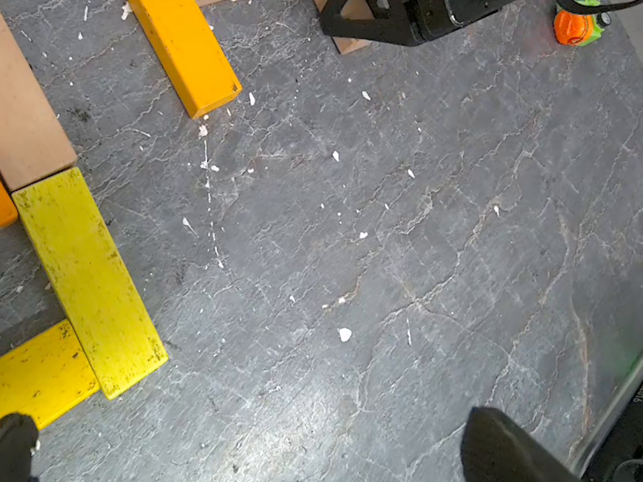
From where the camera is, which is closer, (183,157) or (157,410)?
(157,410)

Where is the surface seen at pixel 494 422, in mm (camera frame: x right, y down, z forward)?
(31, 31, 97)

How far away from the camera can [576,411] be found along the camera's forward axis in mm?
363

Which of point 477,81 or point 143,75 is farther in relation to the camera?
point 477,81

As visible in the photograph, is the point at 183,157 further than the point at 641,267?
No

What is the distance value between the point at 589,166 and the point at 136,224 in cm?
38.1

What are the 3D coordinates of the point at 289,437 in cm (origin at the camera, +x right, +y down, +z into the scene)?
(-1.8, 8.8, 24.2)

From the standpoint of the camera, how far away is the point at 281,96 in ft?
0.880

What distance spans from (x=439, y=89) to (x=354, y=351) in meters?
0.187

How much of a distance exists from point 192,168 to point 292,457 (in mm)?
142

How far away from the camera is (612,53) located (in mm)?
490

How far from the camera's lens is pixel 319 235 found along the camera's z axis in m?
0.268

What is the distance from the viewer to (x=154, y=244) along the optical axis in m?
0.216

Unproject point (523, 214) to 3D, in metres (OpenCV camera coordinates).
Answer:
(0.144, -0.021, 0.371)

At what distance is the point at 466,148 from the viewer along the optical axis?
349mm

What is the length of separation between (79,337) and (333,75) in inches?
8.03

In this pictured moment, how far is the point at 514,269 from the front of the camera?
35.4 centimetres

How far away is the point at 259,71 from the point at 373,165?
90 millimetres

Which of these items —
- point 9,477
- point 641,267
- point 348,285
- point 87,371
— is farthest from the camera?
point 641,267

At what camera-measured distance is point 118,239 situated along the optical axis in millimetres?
207

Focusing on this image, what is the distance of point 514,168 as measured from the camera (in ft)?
1.226

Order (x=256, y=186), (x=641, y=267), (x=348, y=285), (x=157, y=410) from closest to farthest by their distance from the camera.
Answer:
(x=157, y=410)
(x=256, y=186)
(x=348, y=285)
(x=641, y=267)

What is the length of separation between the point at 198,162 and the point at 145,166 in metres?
0.028
